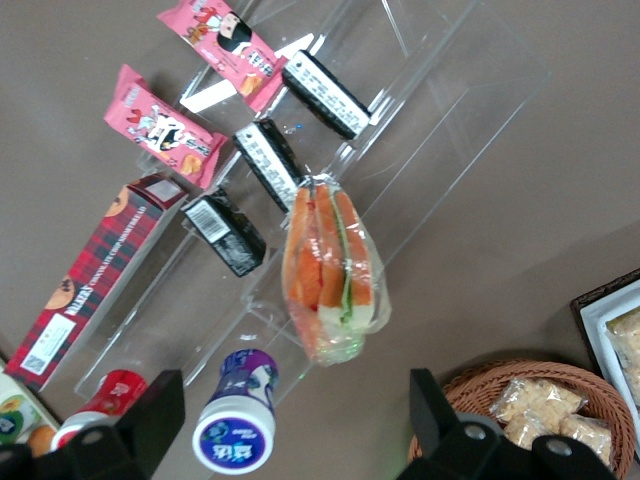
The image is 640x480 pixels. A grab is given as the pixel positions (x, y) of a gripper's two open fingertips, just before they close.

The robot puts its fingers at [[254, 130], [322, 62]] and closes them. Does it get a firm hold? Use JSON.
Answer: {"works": false, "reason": "blocked"}

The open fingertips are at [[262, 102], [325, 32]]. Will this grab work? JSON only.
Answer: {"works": true}

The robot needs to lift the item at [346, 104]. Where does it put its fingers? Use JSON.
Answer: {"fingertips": [[303, 124], [347, 74]]}

